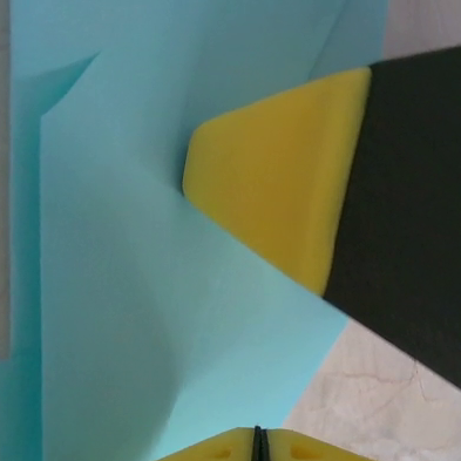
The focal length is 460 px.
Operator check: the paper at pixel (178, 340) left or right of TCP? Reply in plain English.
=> It's left for the paper at pixel (178, 340).
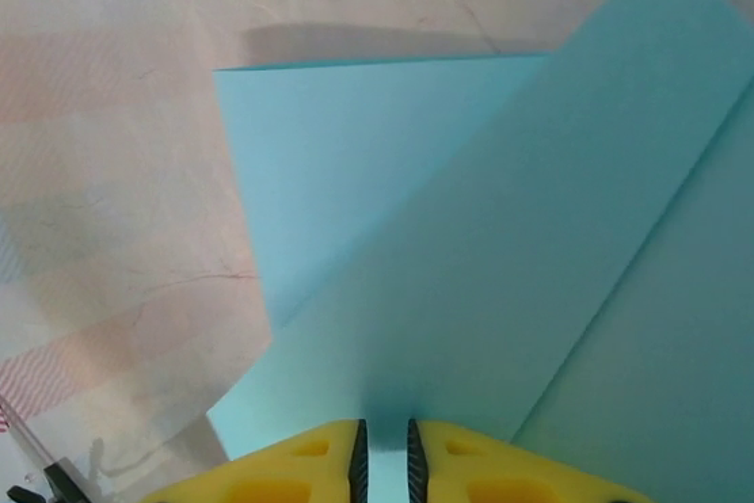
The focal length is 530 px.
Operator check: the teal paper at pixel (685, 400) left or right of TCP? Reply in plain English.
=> It's right for the teal paper at pixel (685, 400).
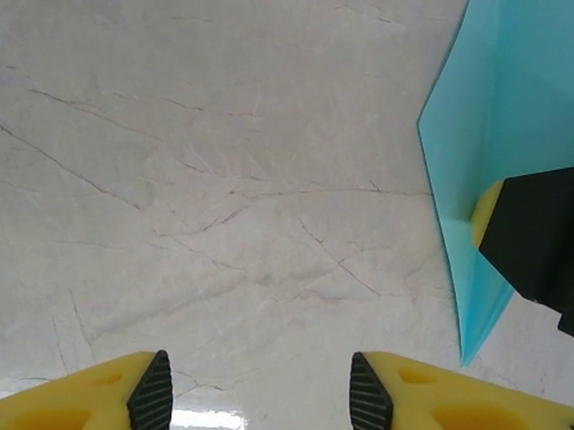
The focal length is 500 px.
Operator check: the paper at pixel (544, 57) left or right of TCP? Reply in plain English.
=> It's right for the paper at pixel (544, 57).
